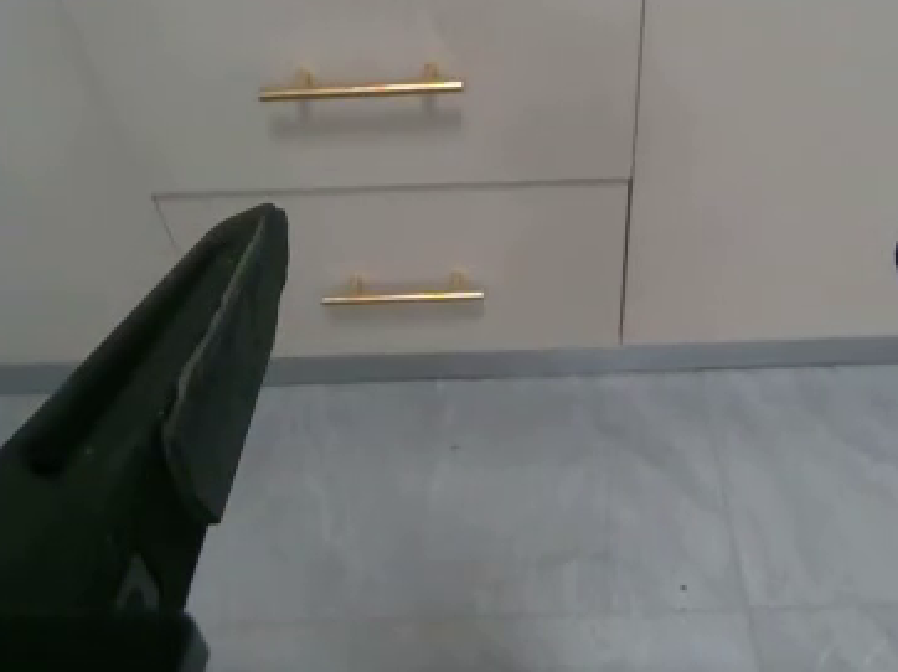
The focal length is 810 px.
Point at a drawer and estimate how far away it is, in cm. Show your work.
Location: (222, 8)
Edge pixels: (92, 62), (637, 43)
Size in the image = √((637 - 92)² + (62 - 43)²) = 545 px
True size ≈ 40.7 cm
Depth = focal length × true size / size in the image = 810 × 40.7 / 545 = 60.5 cm
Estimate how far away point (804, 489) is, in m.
0.823
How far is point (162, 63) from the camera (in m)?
0.603
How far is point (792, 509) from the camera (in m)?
0.809
